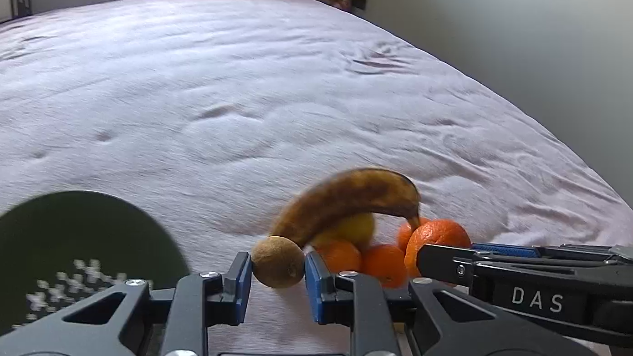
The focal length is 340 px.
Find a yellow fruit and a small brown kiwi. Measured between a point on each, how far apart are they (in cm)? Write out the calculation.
Yellow fruit: pixel (352, 228), depth ≈ 30.1 cm
Small brown kiwi: pixel (278, 262), depth ≈ 15.0 cm
Gap across the image ≈ 6.5 cm
Depth gap = 30.1 - 15.0 = 15.1 cm
Total distance = √(gap across the image² + depth gap²) = √(6.5² + 15.1²) = 16.4 cm
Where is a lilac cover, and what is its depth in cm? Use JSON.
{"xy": [212, 94], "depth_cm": 55.3}
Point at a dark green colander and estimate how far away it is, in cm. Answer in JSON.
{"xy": [61, 267], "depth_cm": 24.7}
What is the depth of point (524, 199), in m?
0.422
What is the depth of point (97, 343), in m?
0.061
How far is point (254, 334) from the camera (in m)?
0.253
